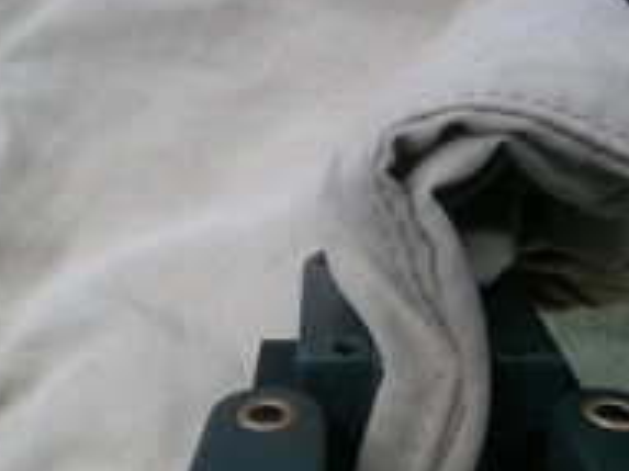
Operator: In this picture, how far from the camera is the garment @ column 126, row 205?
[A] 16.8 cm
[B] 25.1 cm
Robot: [A] 16.8 cm
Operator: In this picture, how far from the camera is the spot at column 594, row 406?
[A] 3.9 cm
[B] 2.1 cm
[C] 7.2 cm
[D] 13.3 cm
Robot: [C] 7.2 cm
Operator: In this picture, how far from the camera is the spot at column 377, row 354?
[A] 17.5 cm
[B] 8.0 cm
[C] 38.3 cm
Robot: [B] 8.0 cm
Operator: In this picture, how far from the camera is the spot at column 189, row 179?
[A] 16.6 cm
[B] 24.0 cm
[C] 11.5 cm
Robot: [A] 16.6 cm
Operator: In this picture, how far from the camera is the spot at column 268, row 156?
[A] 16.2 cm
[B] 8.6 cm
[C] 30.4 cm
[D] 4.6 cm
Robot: [A] 16.2 cm
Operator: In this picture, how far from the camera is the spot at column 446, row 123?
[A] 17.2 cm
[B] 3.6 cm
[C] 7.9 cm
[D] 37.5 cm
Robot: [C] 7.9 cm
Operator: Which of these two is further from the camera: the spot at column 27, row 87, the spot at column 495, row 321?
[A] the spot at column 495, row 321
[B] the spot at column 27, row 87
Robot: [B] the spot at column 27, row 87
